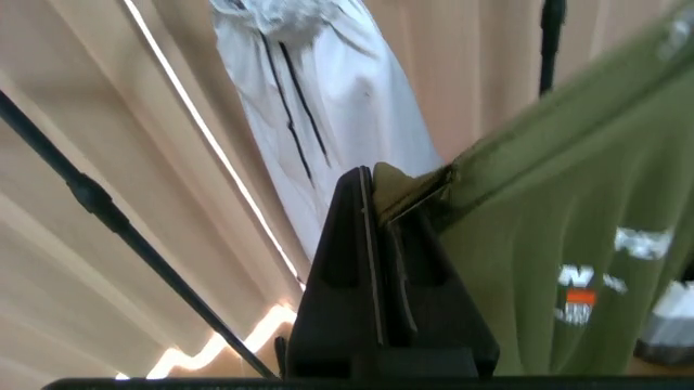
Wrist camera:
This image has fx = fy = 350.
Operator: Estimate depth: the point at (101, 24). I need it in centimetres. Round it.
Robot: 59 cm or so.
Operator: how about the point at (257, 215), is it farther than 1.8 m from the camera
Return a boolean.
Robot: False
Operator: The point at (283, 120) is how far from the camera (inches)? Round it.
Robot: It's 20 in away.
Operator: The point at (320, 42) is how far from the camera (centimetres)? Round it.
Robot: Somewhere near 32 cm.
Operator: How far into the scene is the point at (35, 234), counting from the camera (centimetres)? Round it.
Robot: Around 77 cm.
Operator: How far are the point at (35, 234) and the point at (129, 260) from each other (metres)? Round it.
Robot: I get 0.20 m.
